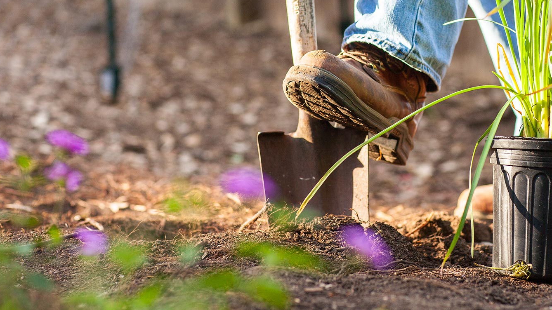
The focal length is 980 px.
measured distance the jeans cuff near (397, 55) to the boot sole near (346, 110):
0.15 m.
